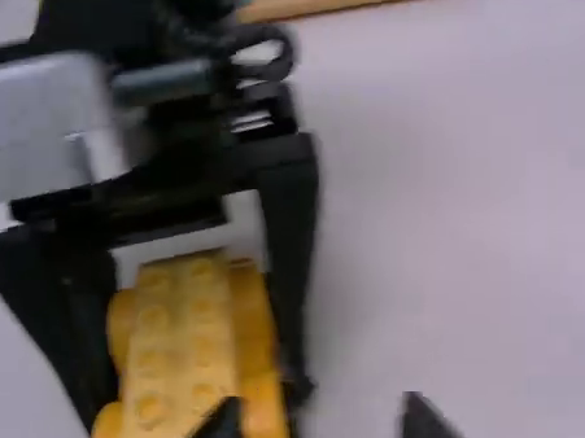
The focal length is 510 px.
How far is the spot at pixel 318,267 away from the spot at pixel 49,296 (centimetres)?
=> Measured in 3D, the distance from the spot at pixel 318,267 to the spot at pixel 49,296 is 11.0 centimetres.
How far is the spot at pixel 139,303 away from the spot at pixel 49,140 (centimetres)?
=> Measured in 3D, the distance from the spot at pixel 139,303 to the spot at pixel 49,140 is 8.7 centimetres.
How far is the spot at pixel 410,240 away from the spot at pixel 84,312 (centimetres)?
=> Measured in 3D, the distance from the spot at pixel 410,240 to the spot at pixel 84,312 is 13.8 centimetres.
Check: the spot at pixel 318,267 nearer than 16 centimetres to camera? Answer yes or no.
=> No
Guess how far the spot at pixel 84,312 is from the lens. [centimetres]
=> Relative to the camera, the spot at pixel 84,312 sits at a depth of 17.0 centimetres.
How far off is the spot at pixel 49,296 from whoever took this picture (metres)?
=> In this image, the depth of the spot at pixel 49,296 is roughly 0.159 metres.
